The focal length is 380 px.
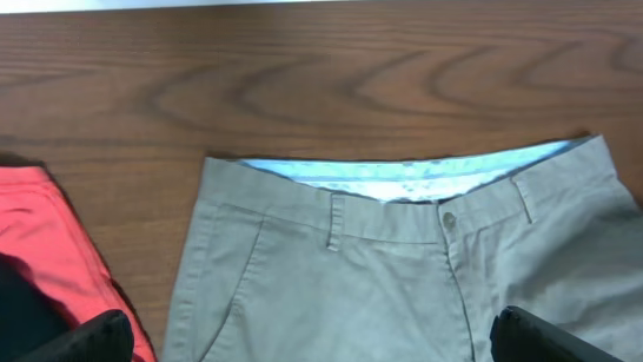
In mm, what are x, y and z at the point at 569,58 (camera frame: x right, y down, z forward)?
(286, -141, 448)

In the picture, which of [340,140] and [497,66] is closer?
[340,140]

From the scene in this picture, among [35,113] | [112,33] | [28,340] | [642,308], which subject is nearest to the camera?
[28,340]

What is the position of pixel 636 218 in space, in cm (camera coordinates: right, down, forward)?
(34.0, 4.1, 41.5)

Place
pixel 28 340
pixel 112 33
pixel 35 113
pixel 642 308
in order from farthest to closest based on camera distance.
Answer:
pixel 642 308 → pixel 112 33 → pixel 35 113 → pixel 28 340

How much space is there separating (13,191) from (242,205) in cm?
18.5

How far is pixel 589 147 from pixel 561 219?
0.09 metres

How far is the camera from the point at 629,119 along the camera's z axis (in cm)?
44.3

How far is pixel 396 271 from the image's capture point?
35.9cm

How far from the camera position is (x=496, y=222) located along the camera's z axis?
387 mm

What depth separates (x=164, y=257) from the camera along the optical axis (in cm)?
32.8

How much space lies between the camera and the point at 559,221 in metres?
0.40

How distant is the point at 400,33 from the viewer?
0.42 metres

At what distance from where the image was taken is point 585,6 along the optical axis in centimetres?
47.0

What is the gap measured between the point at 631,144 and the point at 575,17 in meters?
0.16

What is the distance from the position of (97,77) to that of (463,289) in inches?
15.76

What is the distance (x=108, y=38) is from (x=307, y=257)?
282mm

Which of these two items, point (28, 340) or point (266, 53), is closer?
point (28, 340)

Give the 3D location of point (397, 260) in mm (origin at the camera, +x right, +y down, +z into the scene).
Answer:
(72, 75, 362)

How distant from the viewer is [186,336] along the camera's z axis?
31.7cm

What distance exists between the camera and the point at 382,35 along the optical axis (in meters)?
0.41

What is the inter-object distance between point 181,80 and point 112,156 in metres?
0.10
